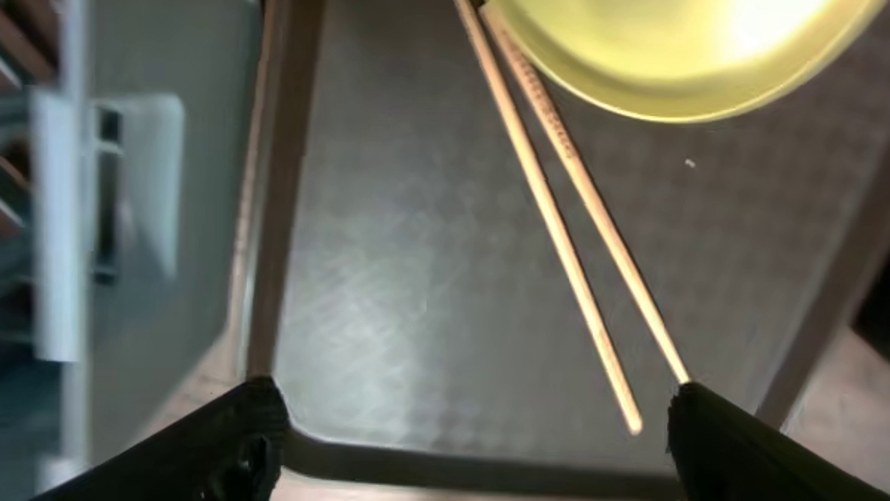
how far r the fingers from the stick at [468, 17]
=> Looks like 153 mm.
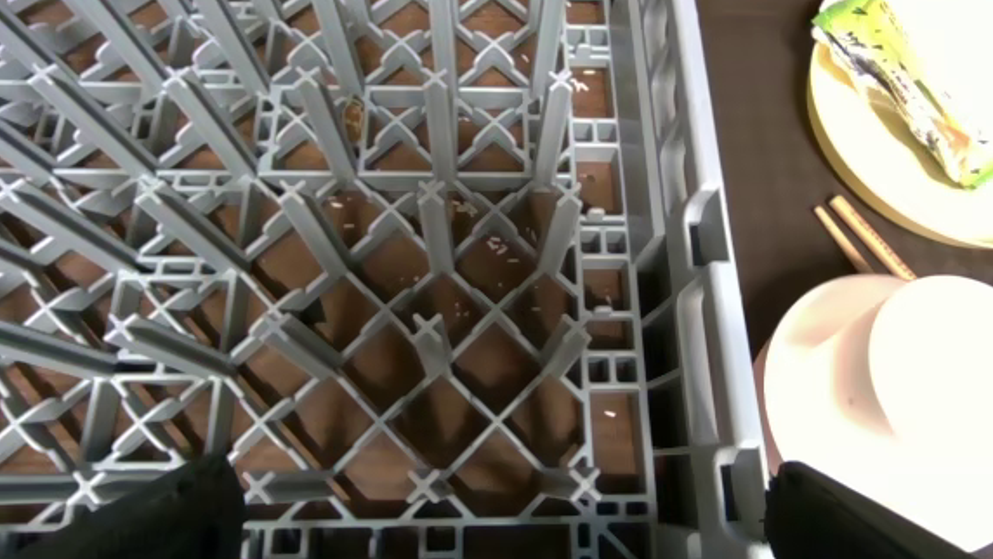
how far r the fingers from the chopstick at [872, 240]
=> Looks like 301 mm.
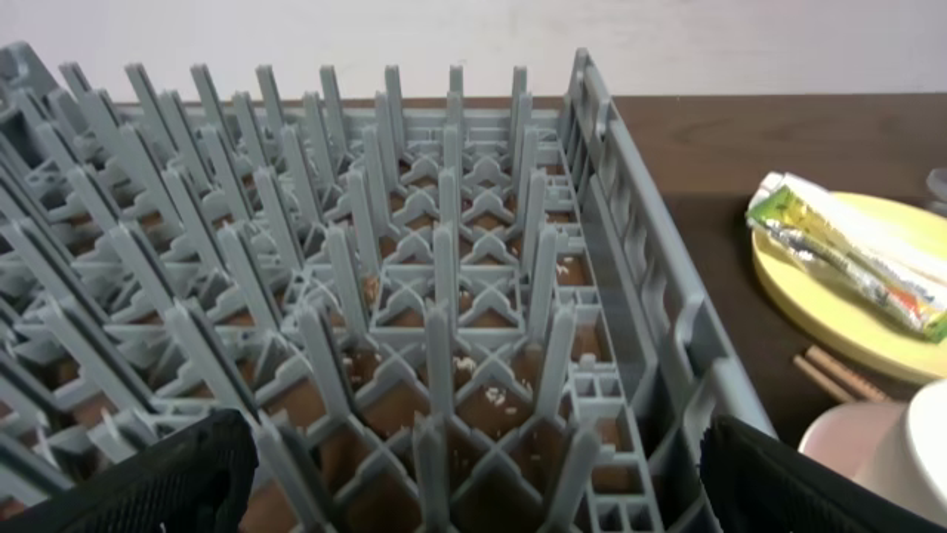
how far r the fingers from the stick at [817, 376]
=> Looks like 270 mm.
